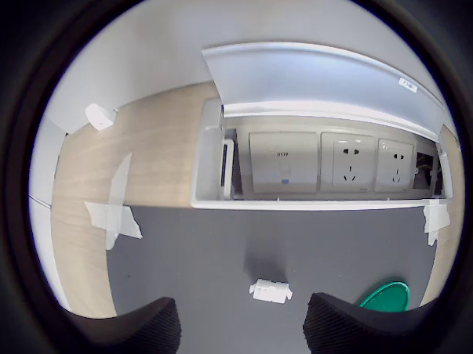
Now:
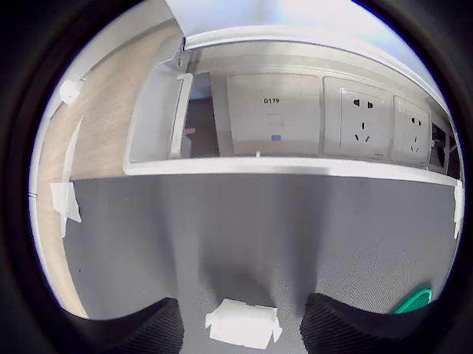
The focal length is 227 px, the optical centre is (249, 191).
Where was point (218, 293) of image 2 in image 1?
[253, 276]
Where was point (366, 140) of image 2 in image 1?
[353, 179]
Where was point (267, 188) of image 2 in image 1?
[283, 217]
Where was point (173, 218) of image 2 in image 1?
[229, 234]
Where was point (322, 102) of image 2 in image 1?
[319, 153]
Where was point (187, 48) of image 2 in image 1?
[225, 115]
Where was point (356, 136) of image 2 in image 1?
[344, 177]
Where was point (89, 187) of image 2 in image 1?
[151, 213]
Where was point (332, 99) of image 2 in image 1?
[327, 151]
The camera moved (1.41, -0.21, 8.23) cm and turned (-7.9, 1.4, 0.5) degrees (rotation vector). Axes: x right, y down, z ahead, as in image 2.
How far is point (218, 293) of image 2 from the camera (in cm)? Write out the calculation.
Match in image 1: (253, 276)
Lens distortion: too large to triangulate
Depth by eye ≈ 8.8 cm
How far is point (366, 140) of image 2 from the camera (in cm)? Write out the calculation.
Match in image 1: (353, 179)
Lens distortion: too large to triangulate
Depth by eye ≈ 19.0 cm
